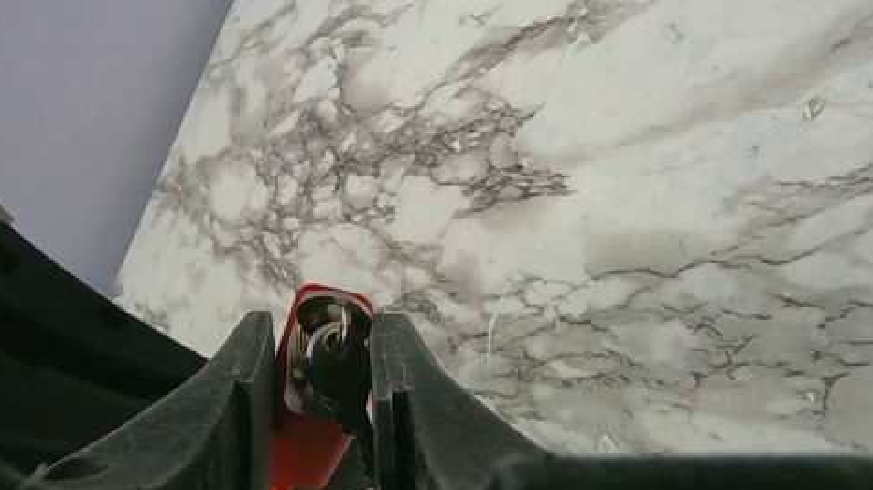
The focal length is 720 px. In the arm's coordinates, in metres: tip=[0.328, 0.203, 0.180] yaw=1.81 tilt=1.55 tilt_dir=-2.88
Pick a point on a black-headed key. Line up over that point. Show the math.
Black-headed key: pixel (343, 377)
Spot straight below the gripper: (358, 339)
Gap right in the image ~ -0.005 m
Gap up in the image ~ -0.007 m
Image right, in the arm's axes = (cos(yaw), sin(yaw)) = (cos(1.81), sin(1.81)) = (-0.237, 0.972)
Image up, in the arm's axes = (-sin(yaw), cos(yaw)) = (-0.972, -0.237)
Move = gap right * image right + gap up * image up = -0.005 * (-0.237, 0.972) + (-0.007) * (-0.972, -0.237) = (0.008, -0.003) m
Goal = tip + move = (0.328, 0.203) + (0.008, -0.003) = (0.336, 0.200) m
Distance to move = sqrt(0.008**2 + (-0.003)**2) = 0.009 m
Lined up to begin with (within 0.02 m)? 0.009 < 0.02, so yes
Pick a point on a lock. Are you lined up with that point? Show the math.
Lock: pixel (302, 445)
Spot straight below the gripper: (358, 339)
Gap right in the image ~ -0.017 m
Gap up in the image ~ -0.019 m
Image right, in the arm's axes = (cos(yaw), sin(yaw)) = (cos(1.81), sin(1.81)) = (-0.237, 0.972)
Image up, in the arm's axes = (-sin(yaw), cos(yaw)) = (-0.972, -0.237)
Move = gap right * image right + gap up * image up = -0.017 * (-0.237, 0.972) + (-0.019) * (-0.972, -0.237) = (0.022, -0.012) m
Goal = tip + move = (0.328, 0.203) + (0.022, -0.012) = (0.350, 0.191) m
Distance to move = sqrt(0.022**2 + (-0.012)**2) = 0.025 m
Lined up (within 0.02 m)? 0.025 >= 0.02, so no
